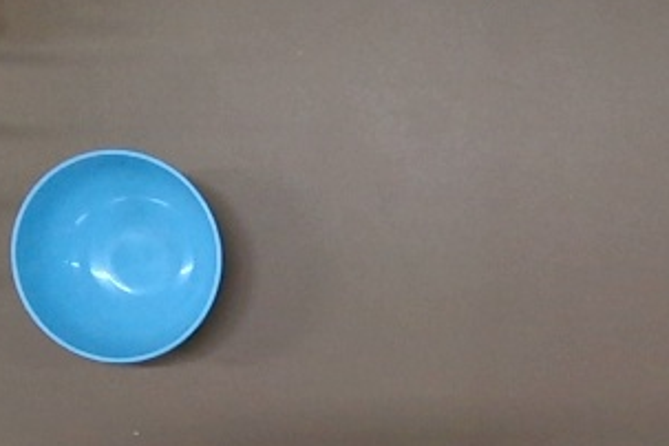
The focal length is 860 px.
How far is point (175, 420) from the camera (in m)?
0.604
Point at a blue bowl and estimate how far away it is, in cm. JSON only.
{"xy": [115, 239], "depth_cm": 57.9}
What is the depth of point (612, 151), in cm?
58.2
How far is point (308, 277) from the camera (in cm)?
59.3
